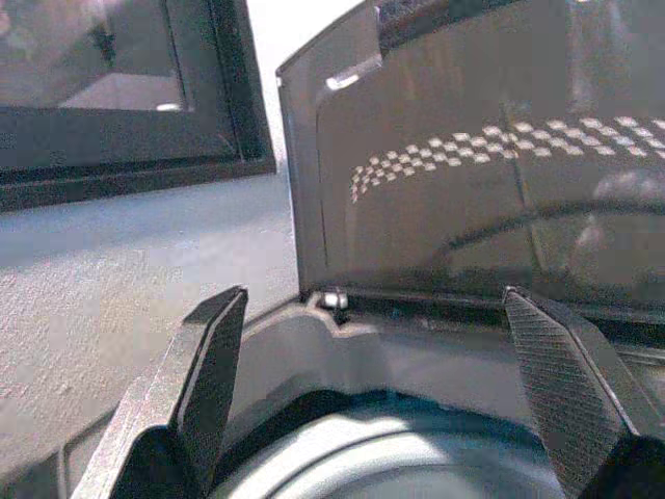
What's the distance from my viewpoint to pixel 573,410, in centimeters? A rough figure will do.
Depth: 8 cm.

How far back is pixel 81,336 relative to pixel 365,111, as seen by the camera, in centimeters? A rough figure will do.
Close to 7 cm.

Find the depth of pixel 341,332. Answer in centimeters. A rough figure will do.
Close to 42 cm.

